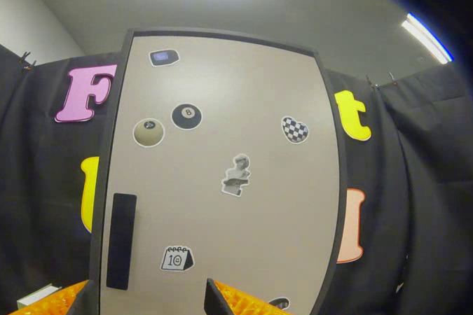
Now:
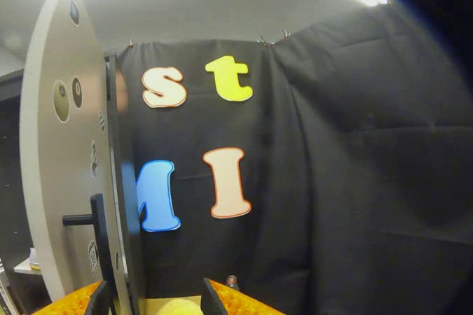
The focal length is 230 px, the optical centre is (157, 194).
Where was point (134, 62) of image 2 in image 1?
hidden
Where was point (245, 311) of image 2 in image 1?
on the gripper
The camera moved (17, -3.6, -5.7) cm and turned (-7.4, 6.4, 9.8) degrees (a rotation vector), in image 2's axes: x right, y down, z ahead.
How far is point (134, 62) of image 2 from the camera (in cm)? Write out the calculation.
Match in image 1: hidden, so can't triangulate
Depth by eye ≈ 85.1 cm
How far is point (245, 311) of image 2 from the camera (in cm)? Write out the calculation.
Match in image 1: it moves with the camera, so can't triangulate
Depth by eye ≈ 10.4 cm
